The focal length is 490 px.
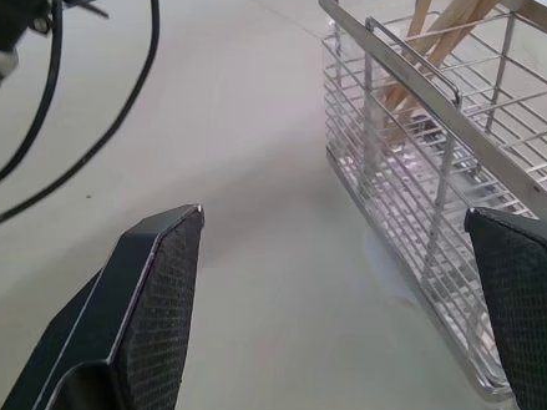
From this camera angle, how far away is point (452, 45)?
264 millimetres

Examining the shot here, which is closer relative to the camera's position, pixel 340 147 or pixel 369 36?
pixel 369 36

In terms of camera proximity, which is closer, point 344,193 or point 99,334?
point 99,334

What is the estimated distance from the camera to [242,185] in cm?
37.7

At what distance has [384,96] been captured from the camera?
282mm

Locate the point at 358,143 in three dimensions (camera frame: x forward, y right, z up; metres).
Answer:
(0.328, 0.056, 0.041)

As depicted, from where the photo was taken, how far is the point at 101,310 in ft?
0.208

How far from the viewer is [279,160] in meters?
0.395

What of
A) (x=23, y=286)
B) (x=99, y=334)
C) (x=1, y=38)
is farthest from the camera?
(x=23, y=286)

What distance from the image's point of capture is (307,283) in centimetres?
30.8

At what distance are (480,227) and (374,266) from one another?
0.220 m

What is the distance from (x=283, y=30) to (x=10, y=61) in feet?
1.205

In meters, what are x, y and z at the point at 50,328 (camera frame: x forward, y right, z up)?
(0.063, -0.029, -0.016)

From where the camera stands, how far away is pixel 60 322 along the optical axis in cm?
6.3

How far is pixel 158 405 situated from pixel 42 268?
0.301 meters

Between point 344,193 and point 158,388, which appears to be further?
point 344,193

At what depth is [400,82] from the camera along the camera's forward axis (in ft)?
0.753

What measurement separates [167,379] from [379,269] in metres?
0.251

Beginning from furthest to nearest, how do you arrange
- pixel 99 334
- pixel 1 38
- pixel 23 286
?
pixel 23 286 → pixel 1 38 → pixel 99 334

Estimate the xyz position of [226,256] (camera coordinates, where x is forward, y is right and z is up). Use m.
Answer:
(0.329, -0.032, -0.034)

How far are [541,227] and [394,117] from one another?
174 mm

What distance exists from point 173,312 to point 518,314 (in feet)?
0.185

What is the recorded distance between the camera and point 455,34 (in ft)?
0.846
